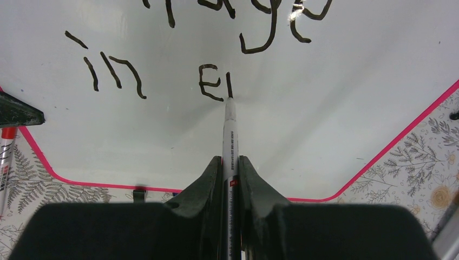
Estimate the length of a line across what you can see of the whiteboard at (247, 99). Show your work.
True span ≈ 33.8 cm
Edge pixels: (21, 99), (439, 99)
Apparent span = 439 − 21 = 418 px
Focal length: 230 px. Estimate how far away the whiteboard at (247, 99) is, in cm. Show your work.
Depth = focal length × true span / apparent span = 230 × 33.8 / 418 = 18.6 cm
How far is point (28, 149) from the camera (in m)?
0.280
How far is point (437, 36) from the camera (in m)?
0.153
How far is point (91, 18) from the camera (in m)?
0.137
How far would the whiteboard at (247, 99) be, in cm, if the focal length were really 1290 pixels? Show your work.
Depth = focal length × true span / apparent span = 1290 × 33.8 / 418 = 104.3 cm
